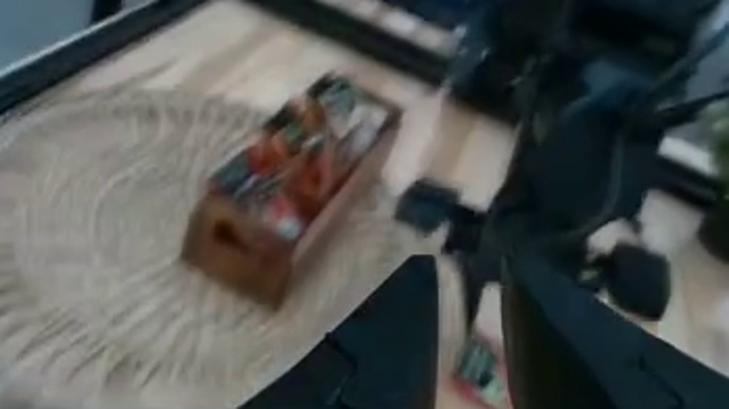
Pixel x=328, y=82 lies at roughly 59.8 centimetres from the camera.
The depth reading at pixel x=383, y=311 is 8.4 centimetres.
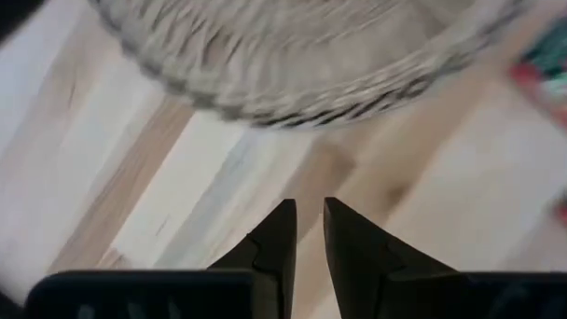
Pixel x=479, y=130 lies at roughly 22.3 centimetres from the camera.
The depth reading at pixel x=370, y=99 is 22.7 centimetres.
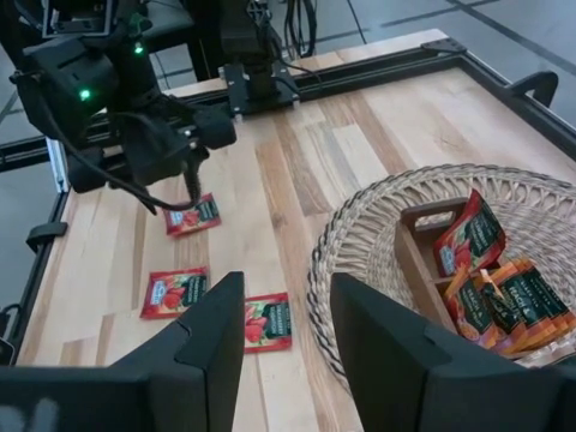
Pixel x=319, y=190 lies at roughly 55.7 centimetres from the camera.
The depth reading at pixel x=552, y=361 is 29.3 centimetres.
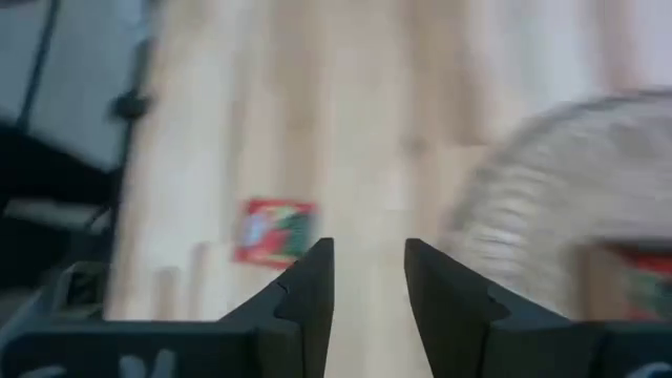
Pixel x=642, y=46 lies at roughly 30.2 centimetres from the camera.
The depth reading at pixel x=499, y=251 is 28.6 centimetres.
